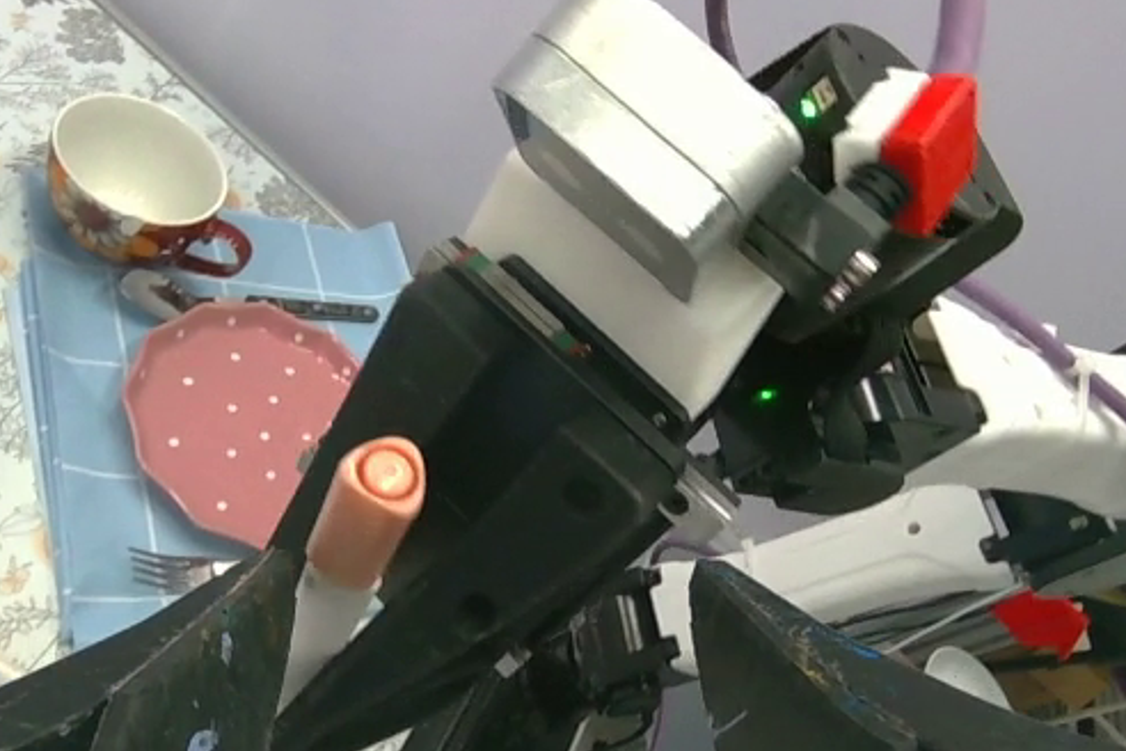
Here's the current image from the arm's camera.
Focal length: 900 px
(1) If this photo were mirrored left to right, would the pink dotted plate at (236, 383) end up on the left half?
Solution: No.
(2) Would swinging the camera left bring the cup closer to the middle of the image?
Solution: Yes.
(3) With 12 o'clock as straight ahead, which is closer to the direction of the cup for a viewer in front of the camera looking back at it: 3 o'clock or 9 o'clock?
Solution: 3 o'clock.
